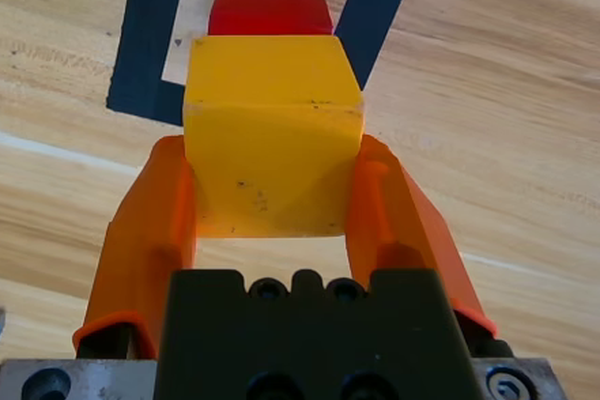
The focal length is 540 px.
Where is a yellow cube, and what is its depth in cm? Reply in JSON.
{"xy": [275, 105], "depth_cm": 12.0}
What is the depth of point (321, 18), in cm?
18.2
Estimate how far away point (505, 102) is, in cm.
22.0
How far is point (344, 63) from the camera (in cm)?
13.3
